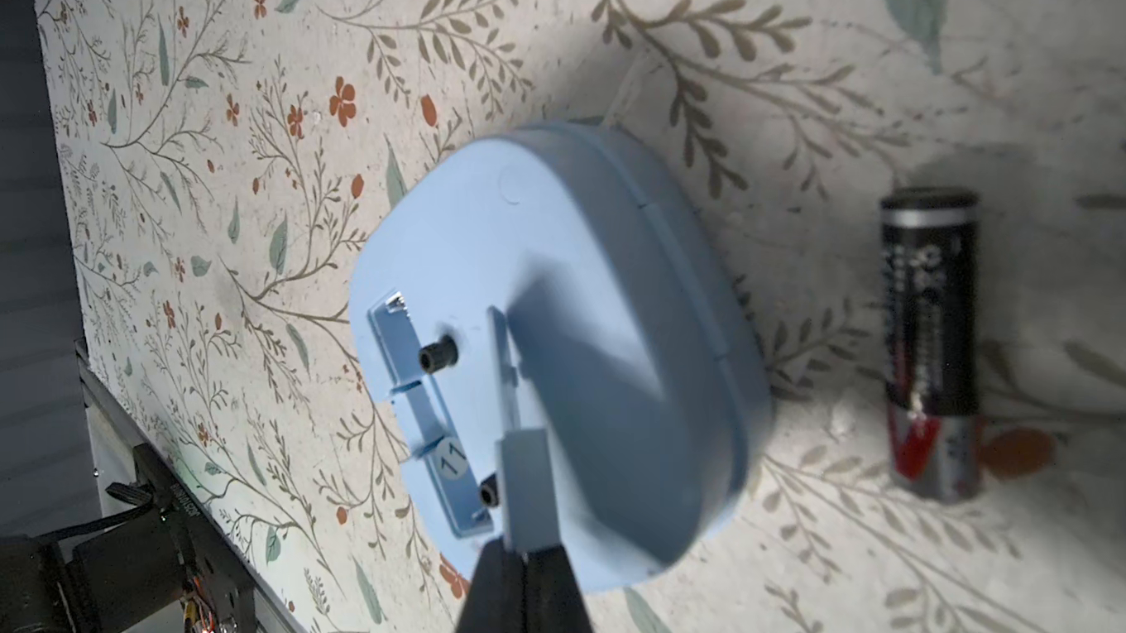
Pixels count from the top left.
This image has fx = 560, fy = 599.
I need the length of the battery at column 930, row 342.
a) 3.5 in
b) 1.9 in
b
